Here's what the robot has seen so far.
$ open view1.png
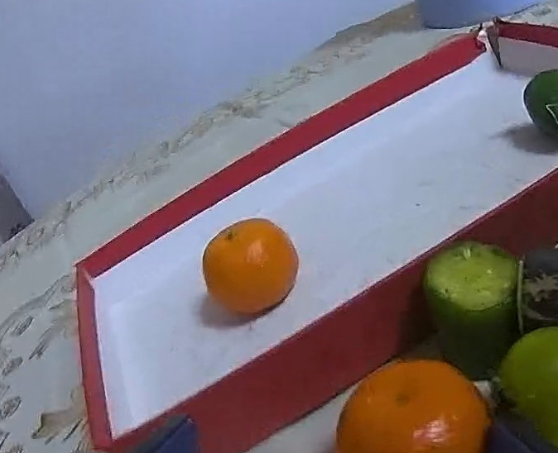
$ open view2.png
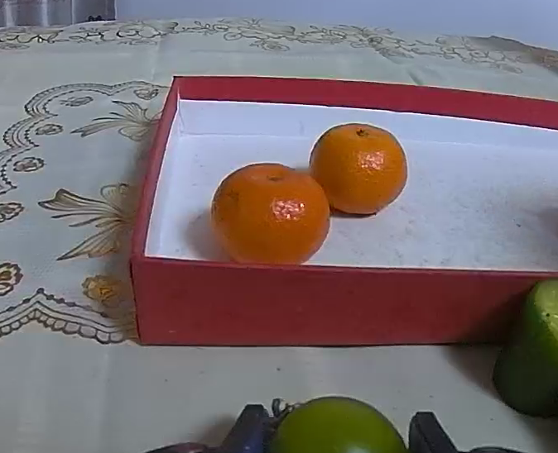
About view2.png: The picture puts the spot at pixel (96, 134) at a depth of 34.7cm.
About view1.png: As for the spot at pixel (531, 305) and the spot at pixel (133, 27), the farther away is the spot at pixel (133, 27).
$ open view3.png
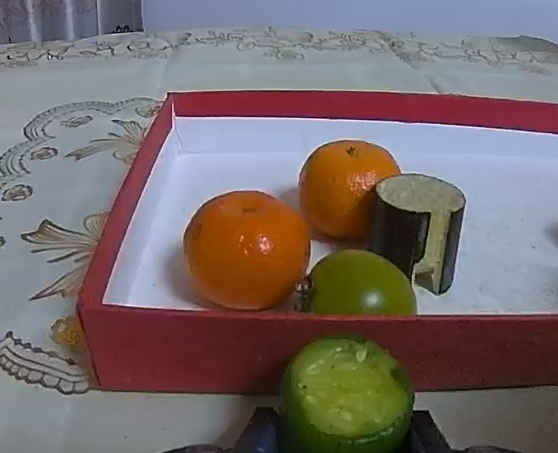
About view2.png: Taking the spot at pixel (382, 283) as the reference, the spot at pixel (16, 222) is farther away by 7.3cm.
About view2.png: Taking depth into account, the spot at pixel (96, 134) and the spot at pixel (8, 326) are 17.1cm apart.
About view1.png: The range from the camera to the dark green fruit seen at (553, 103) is 27.9cm.
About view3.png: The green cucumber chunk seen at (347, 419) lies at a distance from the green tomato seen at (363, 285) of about 5.6cm.
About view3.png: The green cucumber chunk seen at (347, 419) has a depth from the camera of 13.1cm.
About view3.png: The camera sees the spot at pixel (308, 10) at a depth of 117.5cm.
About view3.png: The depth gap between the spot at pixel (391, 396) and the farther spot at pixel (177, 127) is 18.9cm.
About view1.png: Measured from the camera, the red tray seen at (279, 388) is 20.2cm away.
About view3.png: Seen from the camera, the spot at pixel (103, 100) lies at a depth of 42.2cm.
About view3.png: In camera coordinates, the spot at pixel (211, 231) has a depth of 20.2cm.
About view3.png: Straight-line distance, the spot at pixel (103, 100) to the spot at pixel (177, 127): 12.6cm.
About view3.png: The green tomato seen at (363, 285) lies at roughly 18.0cm from the camera.
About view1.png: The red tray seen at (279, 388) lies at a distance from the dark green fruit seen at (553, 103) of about 19.3cm.
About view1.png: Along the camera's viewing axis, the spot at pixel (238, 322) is 28.1cm out.
